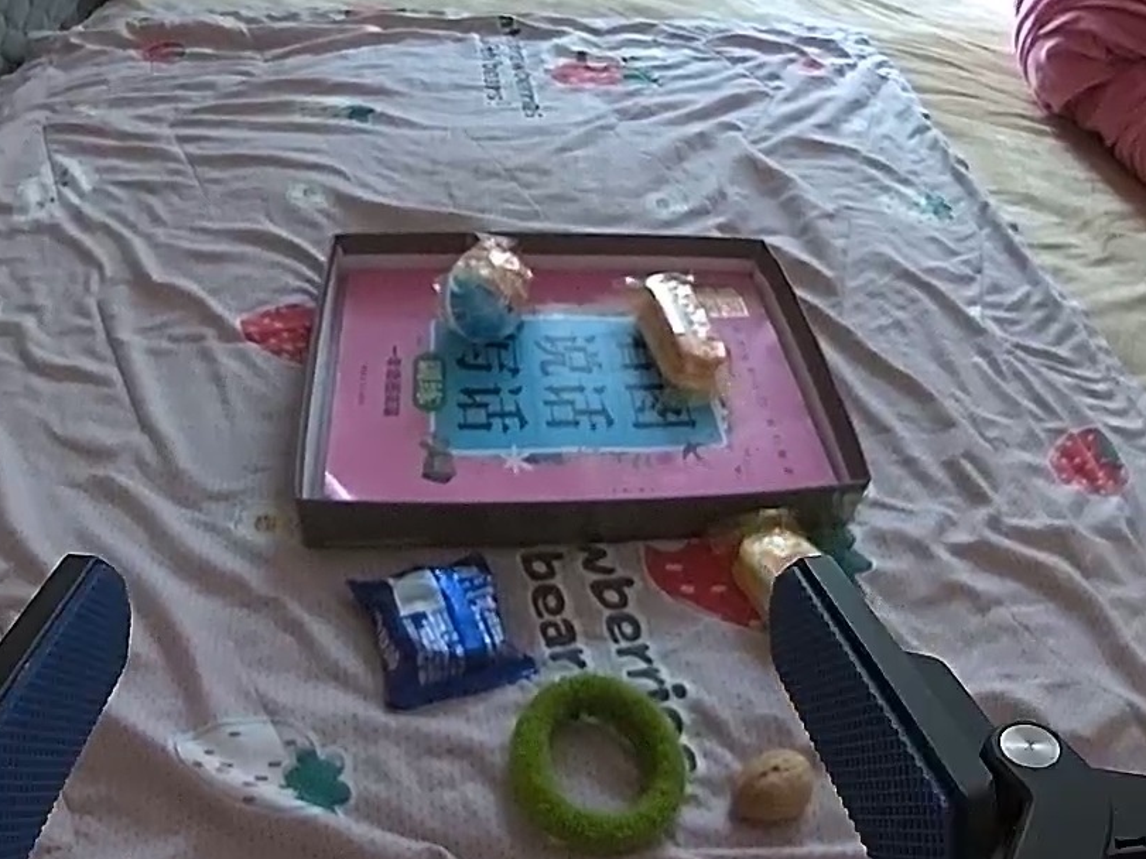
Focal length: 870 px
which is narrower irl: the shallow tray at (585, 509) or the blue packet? blue packet
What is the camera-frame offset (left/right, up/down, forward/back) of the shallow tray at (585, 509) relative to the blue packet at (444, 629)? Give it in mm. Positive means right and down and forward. (69, -46, 46)
